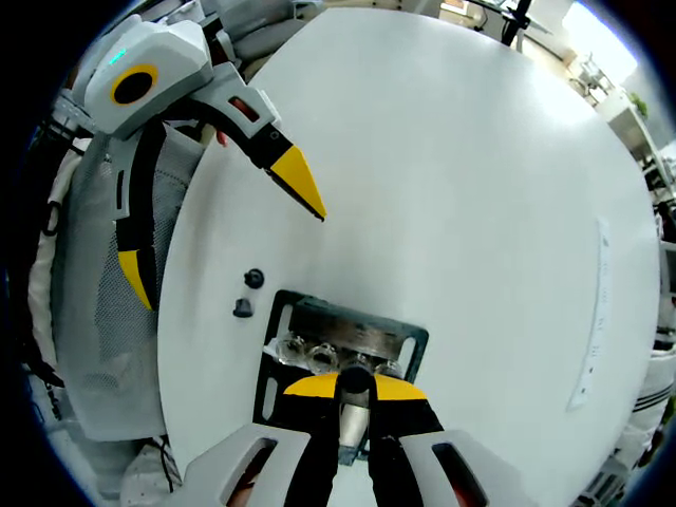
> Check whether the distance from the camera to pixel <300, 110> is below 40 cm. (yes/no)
yes
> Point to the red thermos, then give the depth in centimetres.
can't see any red thermos
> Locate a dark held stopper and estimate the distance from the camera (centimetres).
<354, 378>, 10.5 cm
